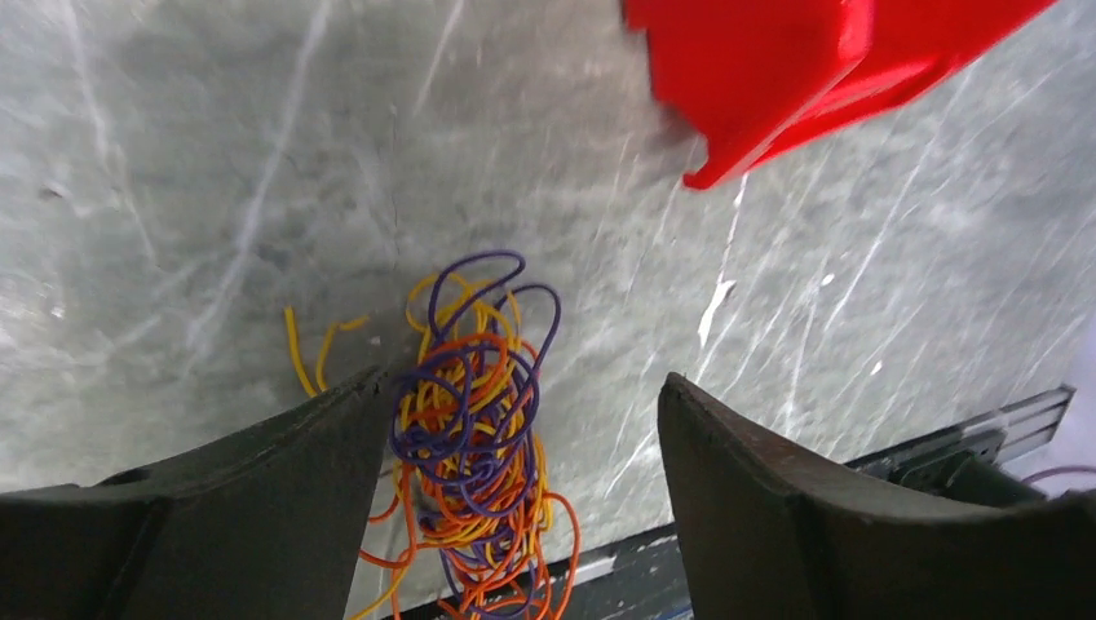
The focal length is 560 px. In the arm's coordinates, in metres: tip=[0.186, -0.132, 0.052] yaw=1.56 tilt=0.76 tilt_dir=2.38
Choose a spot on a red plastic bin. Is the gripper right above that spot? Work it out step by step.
Red plastic bin: pixel (774, 71)
Going straight down, the gripper lands at: (484, 347)
Error right in the picture ≈ 0.064 m
Error up in the picture ≈ 0.077 m
Picture right, in the arm's axes = (cos(yaw), sin(yaw)) = (cos(1.56), sin(1.56)) = (0.011, 1.000)
Picture up, in the arm's axes = (-sin(yaw), cos(yaw)) = (-1.000, 0.011)
Move = error right · picture right + error up · picture up = 0.064 · (0.011, 1.000) + 0.077 · (-1.000, 0.011) = (-0.076, 0.065) m
Goal = tip + move = (0.186, -0.132) + (-0.076, 0.065) = (0.110, -0.067) m
Distance to move = √((-0.076)² + 0.065²) = 0.100 m
Lined up (within 0.02 m)? 0.100 ≥ 0.02, so no
